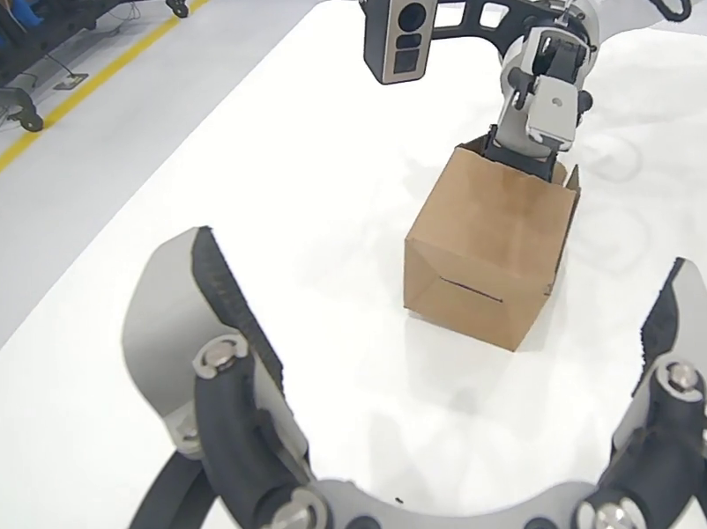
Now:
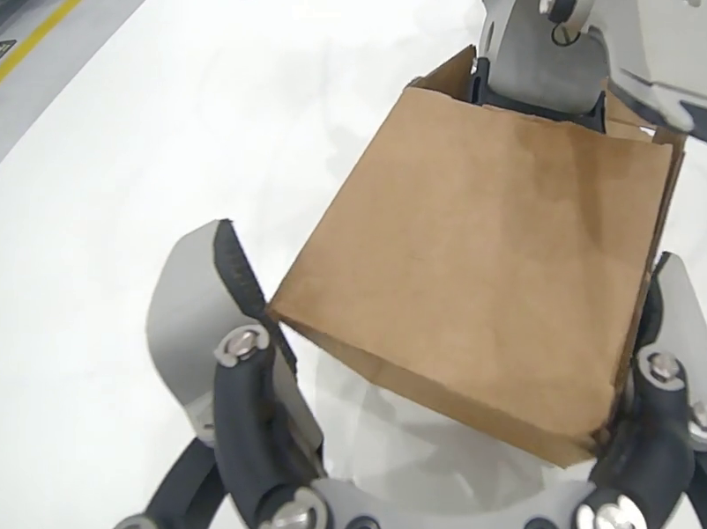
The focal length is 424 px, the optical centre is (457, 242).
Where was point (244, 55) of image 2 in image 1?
[295, 151]
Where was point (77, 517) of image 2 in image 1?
[161, 455]
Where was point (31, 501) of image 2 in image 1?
[131, 444]
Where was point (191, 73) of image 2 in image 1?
[256, 161]
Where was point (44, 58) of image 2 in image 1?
[112, 93]
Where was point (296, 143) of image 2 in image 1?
[325, 222]
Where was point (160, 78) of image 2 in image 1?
[234, 163]
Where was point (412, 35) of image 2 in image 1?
[417, 145]
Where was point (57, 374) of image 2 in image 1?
hidden
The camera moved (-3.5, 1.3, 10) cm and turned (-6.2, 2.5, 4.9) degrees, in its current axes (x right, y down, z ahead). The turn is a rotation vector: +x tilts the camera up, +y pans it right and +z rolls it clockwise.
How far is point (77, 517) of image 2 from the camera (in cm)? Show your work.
Same point in image 1: (161, 455)
Lens distortion: too large to triangulate
Depth by eye ~ 13.9 cm
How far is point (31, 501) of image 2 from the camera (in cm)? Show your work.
Same point in image 1: (131, 444)
Lens distortion: too large to triangulate
Depth by eye ~ 14.1 cm
